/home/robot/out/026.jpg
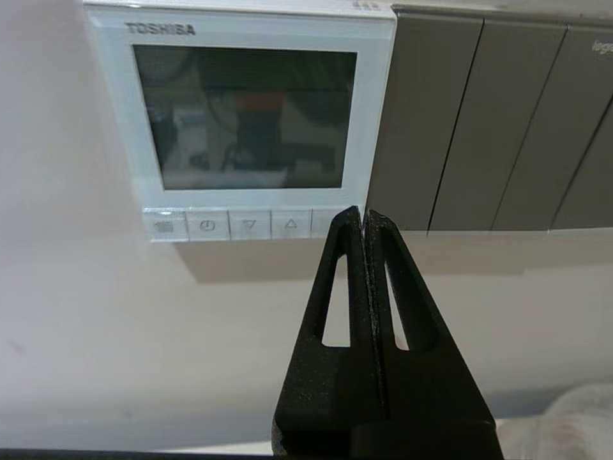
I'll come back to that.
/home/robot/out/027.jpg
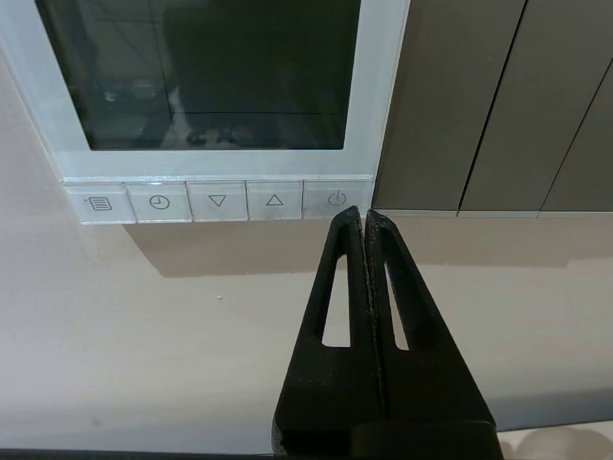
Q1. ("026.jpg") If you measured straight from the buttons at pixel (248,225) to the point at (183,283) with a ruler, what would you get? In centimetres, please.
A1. 6.4

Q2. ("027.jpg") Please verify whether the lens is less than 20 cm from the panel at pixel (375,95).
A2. Yep

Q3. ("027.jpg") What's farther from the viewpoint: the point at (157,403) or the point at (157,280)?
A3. point at (157,403)

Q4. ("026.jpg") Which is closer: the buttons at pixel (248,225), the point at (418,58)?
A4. point at (418,58)

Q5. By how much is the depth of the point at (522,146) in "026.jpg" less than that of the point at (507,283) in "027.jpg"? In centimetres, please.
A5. 3.2

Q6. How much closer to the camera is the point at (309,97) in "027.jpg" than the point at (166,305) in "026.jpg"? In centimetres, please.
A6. 11.5

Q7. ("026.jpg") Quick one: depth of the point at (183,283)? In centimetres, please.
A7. 20.8

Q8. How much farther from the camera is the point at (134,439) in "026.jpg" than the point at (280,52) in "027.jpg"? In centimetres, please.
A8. 21.7

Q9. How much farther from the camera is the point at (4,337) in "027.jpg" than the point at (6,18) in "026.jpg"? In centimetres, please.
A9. 5.6

